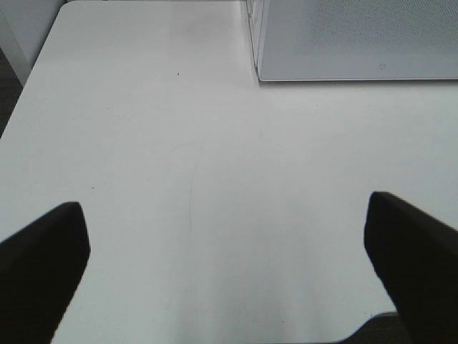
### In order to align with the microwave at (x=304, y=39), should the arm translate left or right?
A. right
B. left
A. right

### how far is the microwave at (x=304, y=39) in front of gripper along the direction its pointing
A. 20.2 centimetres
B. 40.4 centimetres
B. 40.4 centimetres

